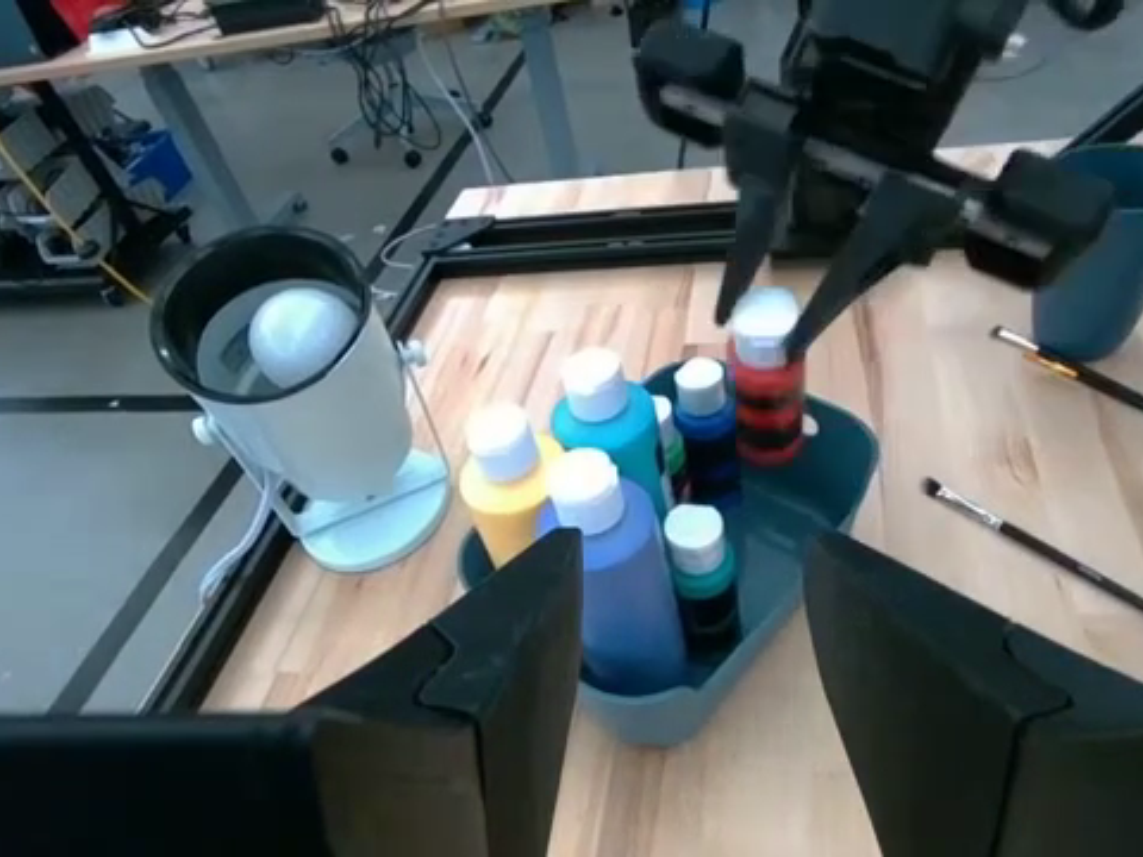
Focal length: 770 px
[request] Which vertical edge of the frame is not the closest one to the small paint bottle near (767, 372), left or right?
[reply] left
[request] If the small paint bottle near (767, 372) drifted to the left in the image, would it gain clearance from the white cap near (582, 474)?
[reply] no
